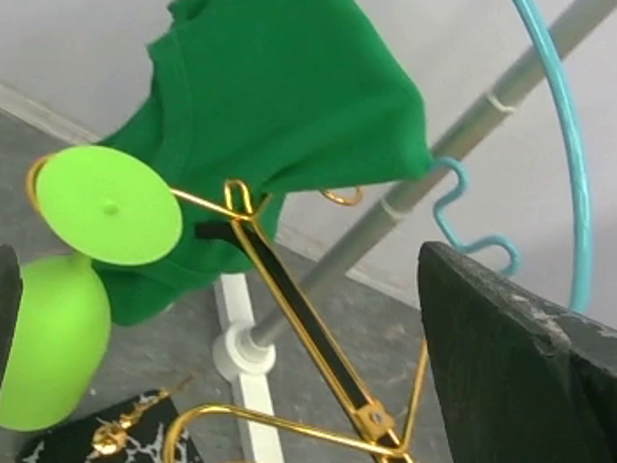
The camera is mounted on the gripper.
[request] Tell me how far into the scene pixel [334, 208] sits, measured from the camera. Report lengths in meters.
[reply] ~0.790 m
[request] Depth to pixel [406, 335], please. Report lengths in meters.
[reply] ~0.855 m
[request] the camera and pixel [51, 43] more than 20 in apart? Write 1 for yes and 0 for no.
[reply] 1
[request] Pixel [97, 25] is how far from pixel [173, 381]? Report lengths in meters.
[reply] ~0.352 m
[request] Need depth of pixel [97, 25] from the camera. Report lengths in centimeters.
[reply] ~65.0 cm
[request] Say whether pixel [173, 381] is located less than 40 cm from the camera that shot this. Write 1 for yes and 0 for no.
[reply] 0
